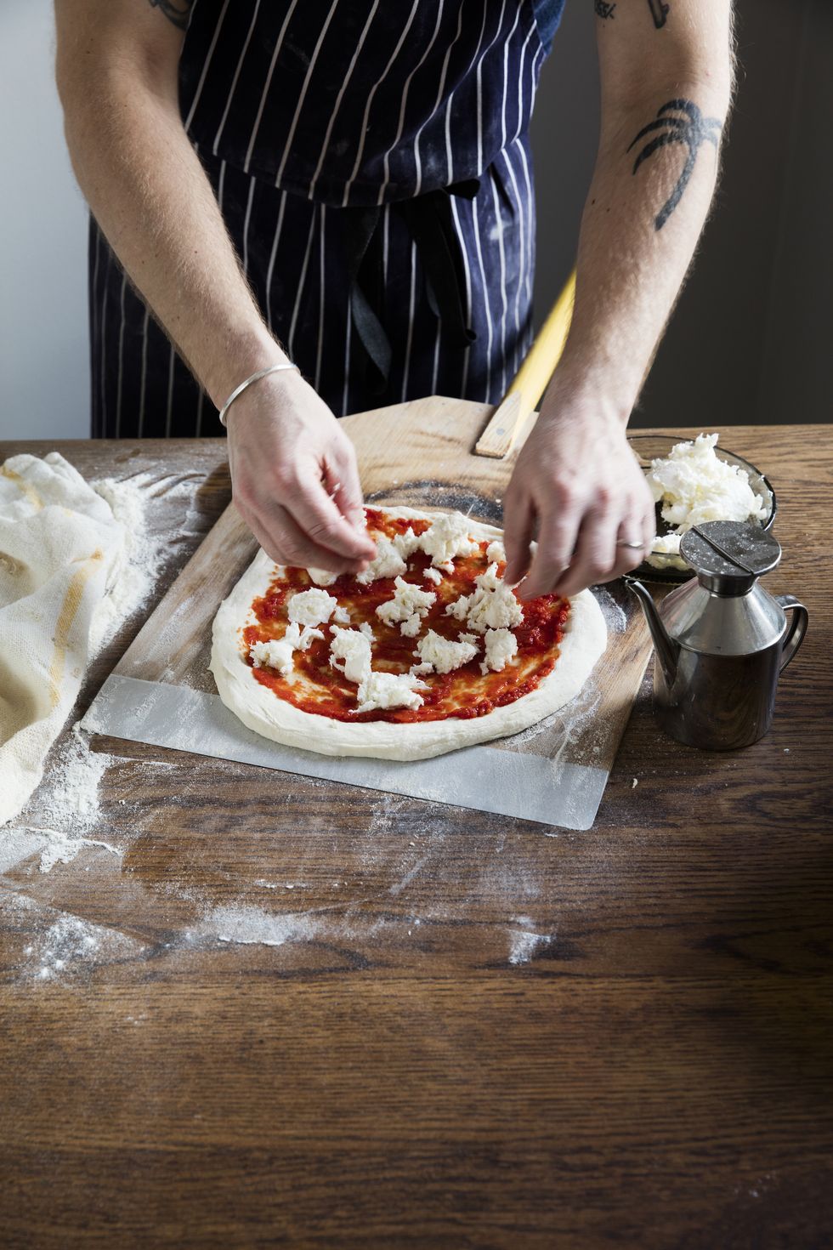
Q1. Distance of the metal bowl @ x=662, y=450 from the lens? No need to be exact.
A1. Roughly 4 feet from the viewpoint.

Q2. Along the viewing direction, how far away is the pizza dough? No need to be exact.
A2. Roughly 4 feet from the viewpoint.

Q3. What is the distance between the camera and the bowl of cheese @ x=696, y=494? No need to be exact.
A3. 4 feet or so.

